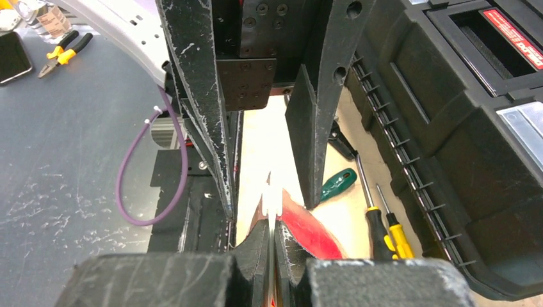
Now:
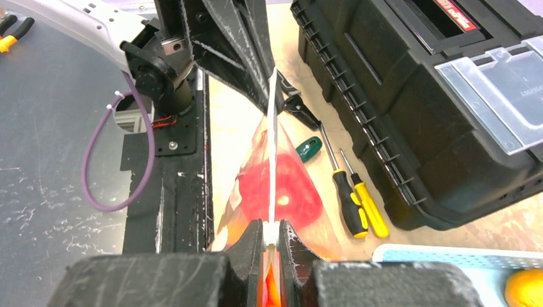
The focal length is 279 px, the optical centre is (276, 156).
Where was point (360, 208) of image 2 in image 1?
[395, 254]
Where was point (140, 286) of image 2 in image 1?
on the gripper
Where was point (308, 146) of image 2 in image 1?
[341, 178]
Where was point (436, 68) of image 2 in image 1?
[498, 113]
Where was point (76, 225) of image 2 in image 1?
[104, 237]
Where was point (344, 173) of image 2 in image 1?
[379, 211]
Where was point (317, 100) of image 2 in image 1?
[355, 127]
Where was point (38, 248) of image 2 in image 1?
[67, 256]
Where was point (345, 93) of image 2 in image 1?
[386, 127]
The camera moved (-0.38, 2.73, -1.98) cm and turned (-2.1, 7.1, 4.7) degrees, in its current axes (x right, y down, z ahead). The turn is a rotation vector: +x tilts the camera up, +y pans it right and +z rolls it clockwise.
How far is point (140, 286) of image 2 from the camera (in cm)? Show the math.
Match in image 1: it moves with the camera, so can't triangulate
Depth by eye: about 3.1 cm
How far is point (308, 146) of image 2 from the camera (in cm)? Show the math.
Match in image 1: (341, 178)
Lens distortion: small
Corrected for the turn = (341, 178) rotated by (2.1, -7.1, -4.7) degrees = (306, 164)
Disparity in y = 164 - 146 = 18 px
Pixels from centre = 164 - 156 = 8 px
Depth = (focal length * move down - pixels from centre * move ahead) / disparity = (279 * 2.73 - 8 * (-1.98)) / 18 = (761.67 - (-15.84)) / 18 = 777.51 / 18 = 43.2 cm
